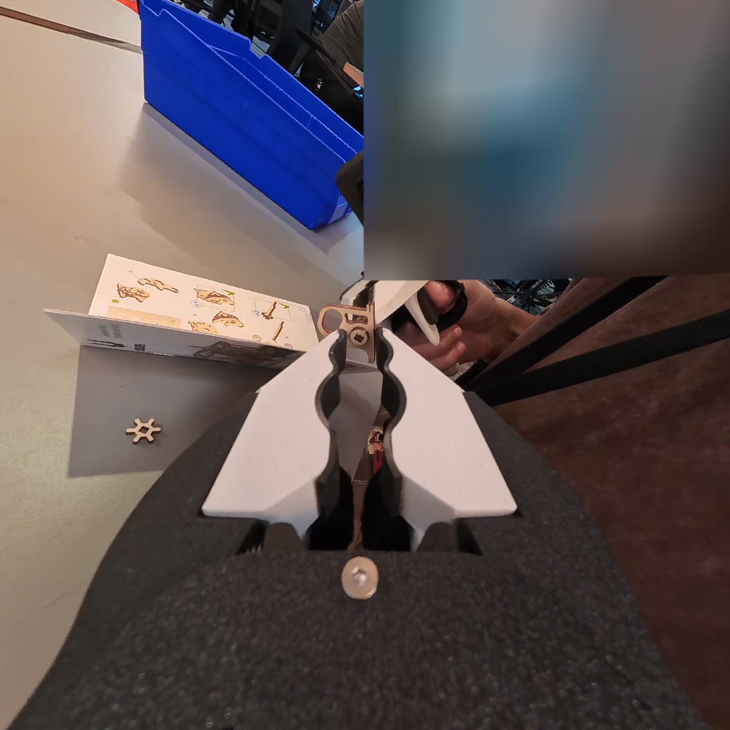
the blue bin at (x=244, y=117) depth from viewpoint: 37.0 centimetres
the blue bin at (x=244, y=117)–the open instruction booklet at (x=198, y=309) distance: 28.4 centimetres
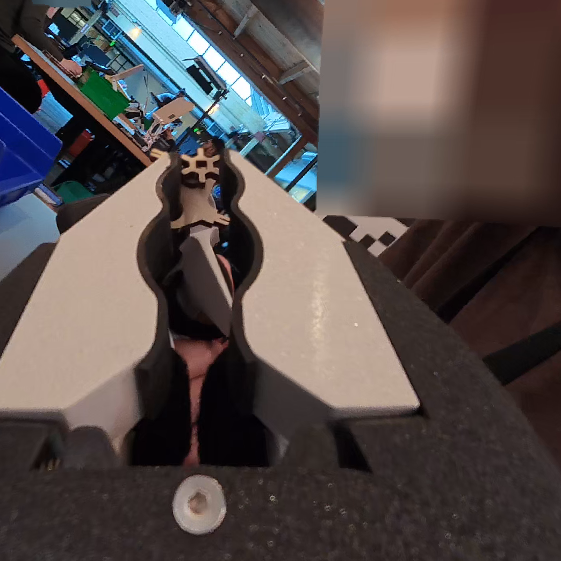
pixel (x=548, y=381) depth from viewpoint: 25.6 centimetres
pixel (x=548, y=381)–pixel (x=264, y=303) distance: 22.2 centimetres
